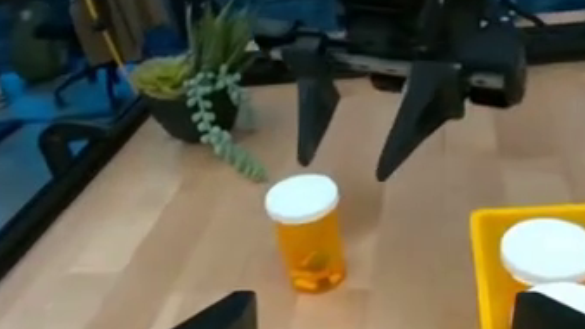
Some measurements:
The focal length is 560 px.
Q1. Actual length of the translucent orange pill bottle, please.
A1. It measures roughly 3.0 in.

Q2. How wide must the gripper open to fit around the translucent orange pill bottle?
A2. Maybe 1.6 in.

